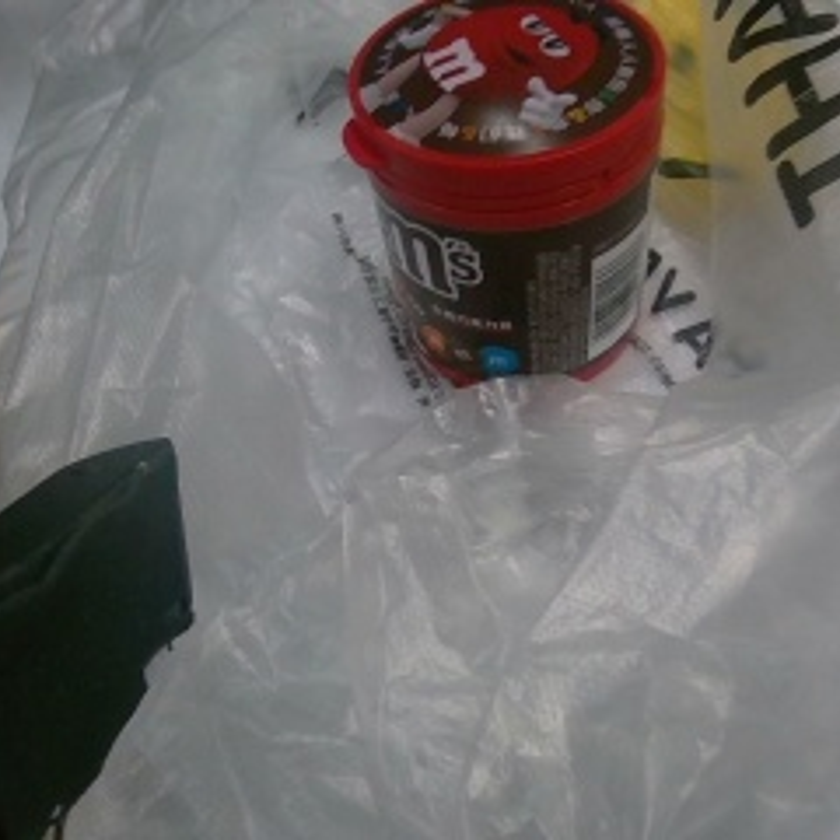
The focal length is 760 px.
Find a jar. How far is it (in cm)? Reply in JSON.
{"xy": [509, 194], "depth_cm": 14.1}
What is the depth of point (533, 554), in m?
0.14
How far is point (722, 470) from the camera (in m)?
0.14
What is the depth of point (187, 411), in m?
0.15
